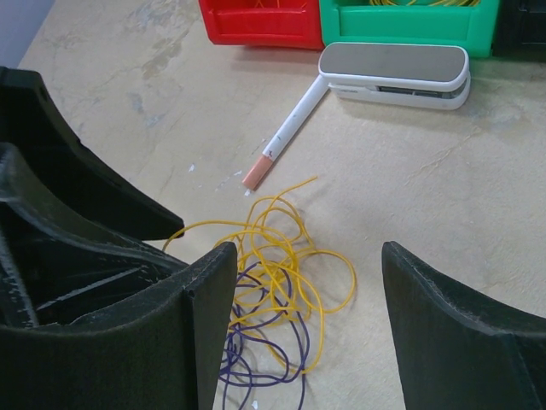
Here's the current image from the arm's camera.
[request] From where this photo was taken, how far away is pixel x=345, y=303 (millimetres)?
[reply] About 255mm from the camera.
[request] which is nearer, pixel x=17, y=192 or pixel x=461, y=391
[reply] It looks like pixel x=461, y=391 is nearer.
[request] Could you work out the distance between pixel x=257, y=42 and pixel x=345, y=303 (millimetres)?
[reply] That's roughly 230mm.
